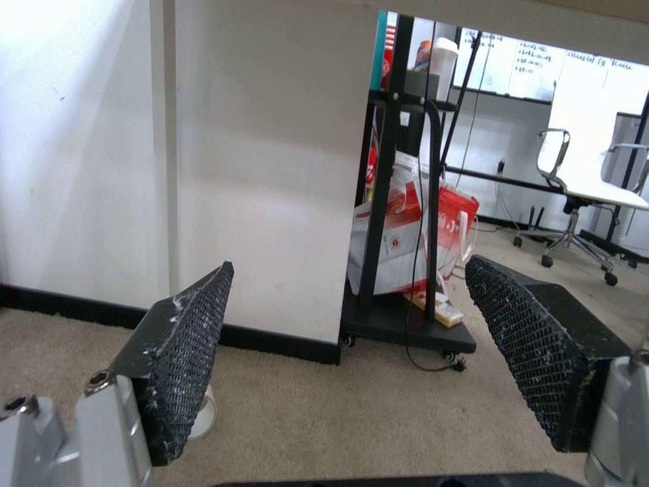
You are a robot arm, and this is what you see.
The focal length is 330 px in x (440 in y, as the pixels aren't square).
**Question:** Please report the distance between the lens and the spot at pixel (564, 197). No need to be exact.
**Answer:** Around 2.72m.

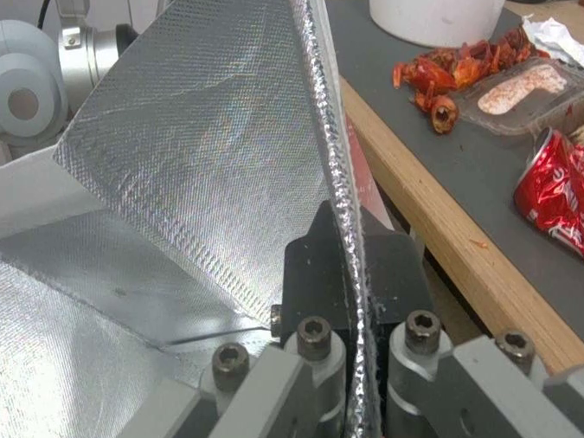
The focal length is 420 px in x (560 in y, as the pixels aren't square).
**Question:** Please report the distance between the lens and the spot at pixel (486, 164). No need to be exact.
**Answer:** Around 0.37m.

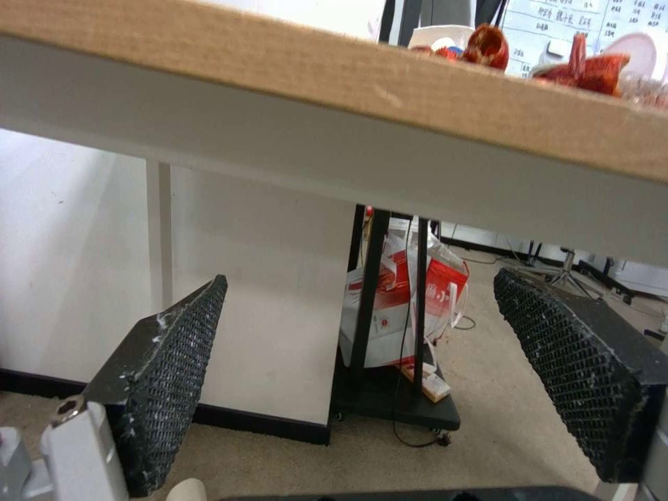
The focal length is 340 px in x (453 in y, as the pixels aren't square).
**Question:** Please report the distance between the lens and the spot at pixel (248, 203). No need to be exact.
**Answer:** Around 0.84m.

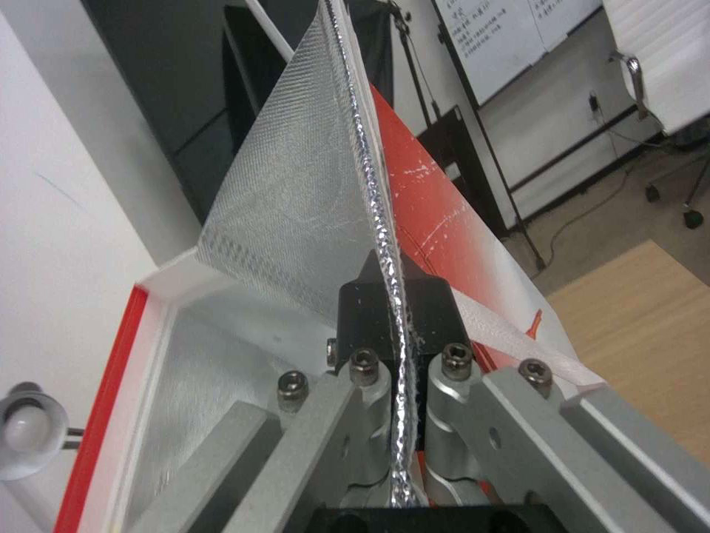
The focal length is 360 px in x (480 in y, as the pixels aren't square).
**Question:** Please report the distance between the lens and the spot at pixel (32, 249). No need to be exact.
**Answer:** Around 0.74m.

